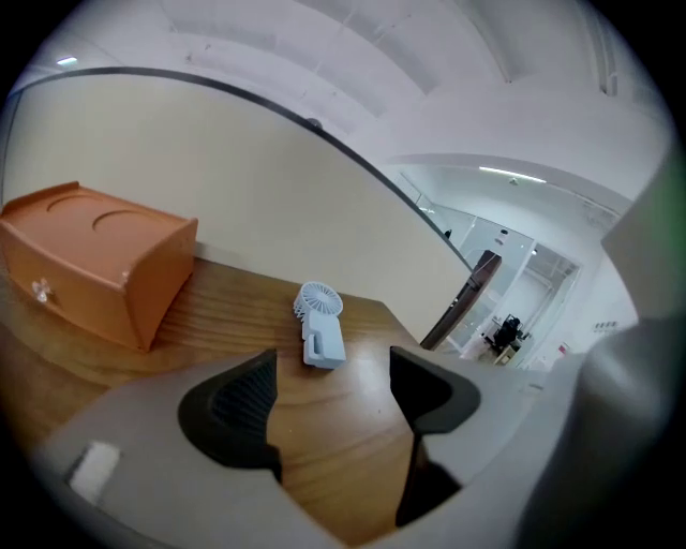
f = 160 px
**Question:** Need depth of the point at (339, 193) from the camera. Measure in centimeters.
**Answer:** About 26.6 centimetres.

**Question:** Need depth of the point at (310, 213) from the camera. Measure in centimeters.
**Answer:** About 26.3 centimetres.

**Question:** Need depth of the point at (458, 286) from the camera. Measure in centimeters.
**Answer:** About 65.8 centimetres.

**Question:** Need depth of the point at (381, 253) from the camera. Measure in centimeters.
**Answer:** About 36.8 centimetres.

